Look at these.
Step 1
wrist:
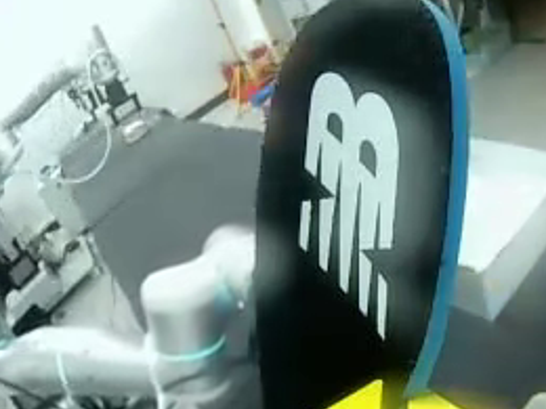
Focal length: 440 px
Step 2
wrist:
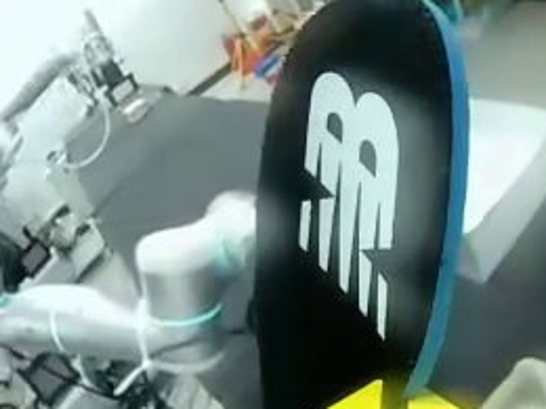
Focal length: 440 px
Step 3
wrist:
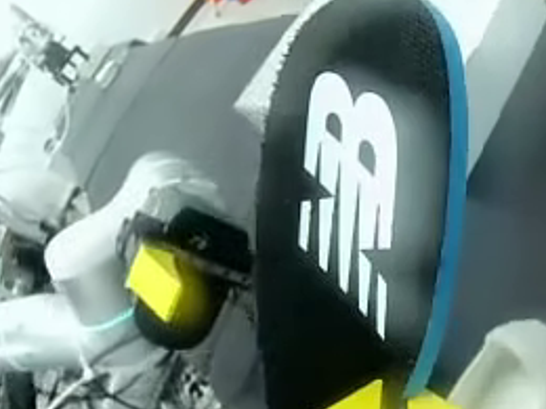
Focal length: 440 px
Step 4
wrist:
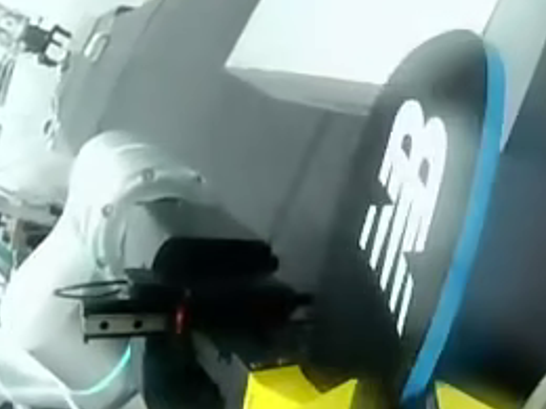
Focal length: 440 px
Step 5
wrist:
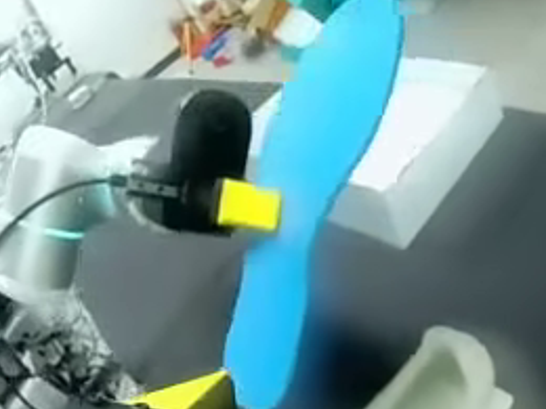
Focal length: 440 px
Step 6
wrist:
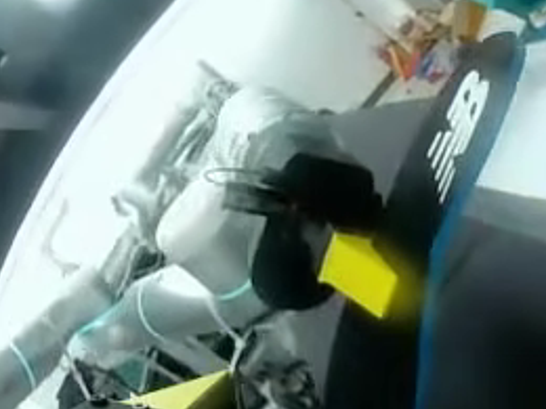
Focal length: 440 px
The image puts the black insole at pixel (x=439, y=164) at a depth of 0.17 m.
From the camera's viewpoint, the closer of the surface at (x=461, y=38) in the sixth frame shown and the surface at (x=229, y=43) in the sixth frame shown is the surface at (x=461, y=38) in the sixth frame shown.
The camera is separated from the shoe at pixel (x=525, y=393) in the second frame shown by 0.34 m.
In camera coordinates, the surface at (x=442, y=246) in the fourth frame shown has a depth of 0.10 m.
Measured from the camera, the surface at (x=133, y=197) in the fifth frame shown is 0.34 m away.
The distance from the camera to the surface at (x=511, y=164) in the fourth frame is 0.34 m.
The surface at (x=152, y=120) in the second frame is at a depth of 2.24 m.
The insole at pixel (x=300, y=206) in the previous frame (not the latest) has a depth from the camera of 0.24 m.
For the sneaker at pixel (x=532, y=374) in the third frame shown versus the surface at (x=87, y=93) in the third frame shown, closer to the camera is the sneaker at pixel (x=532, y=374) in the third frame shown.
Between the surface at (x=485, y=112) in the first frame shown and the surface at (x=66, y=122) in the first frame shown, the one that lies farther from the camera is the surface at (x=66, y=122) in the first frame shown.
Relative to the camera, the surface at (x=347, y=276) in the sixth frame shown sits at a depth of 0.20 m.
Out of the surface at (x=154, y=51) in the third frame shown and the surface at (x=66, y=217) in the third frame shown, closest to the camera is the surface at (x=154, y=51) in the third frame shown.
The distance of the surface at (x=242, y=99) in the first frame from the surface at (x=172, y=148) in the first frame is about 2.98 m.
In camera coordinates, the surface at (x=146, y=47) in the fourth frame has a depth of 1.41 m.
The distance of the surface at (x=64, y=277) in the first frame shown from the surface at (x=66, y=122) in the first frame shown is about 1.63 m.
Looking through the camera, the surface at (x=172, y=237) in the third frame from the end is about 0.21 m away.
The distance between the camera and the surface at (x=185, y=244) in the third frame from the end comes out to 0.21 m.
